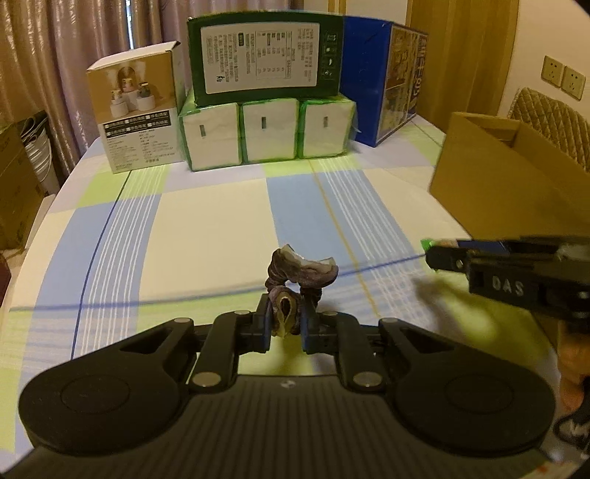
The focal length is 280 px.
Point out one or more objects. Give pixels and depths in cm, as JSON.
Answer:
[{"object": "cardboard box", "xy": [498, 173], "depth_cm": 23.5}, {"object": "beige box", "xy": [136, 111], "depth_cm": 32.5}, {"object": "green carton", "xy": [265, 55], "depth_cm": 29.6}, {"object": "blue carton", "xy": [384, 81], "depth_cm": 37.1}]

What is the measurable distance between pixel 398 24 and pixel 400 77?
111 millimetres

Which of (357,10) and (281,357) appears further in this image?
(357,10)

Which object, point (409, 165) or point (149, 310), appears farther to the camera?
point (409, 165)

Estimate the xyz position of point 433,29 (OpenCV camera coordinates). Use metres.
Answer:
(0.371, -0.522, 0.483)

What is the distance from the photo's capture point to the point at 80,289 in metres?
0.231

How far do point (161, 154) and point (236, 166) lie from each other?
0.122 m

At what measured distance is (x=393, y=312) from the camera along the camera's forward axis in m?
0.232

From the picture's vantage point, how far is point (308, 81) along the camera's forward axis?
335 mm

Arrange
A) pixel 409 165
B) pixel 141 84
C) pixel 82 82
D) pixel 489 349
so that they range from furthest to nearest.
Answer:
1. pixel 82 82
2. pixel 409 165
3. pixel 141 84
4. pixel 489 349

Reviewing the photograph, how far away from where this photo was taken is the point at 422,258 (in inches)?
10.97

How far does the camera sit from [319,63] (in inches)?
12.55

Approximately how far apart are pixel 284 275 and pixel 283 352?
0.274ft

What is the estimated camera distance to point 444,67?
569mm

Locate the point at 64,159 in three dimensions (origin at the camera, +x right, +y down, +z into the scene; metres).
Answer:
(-1.197, -0.402, 1.078)

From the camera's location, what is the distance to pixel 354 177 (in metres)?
0.385

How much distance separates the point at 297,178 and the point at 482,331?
30.0 centimetres

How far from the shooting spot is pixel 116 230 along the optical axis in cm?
29.6
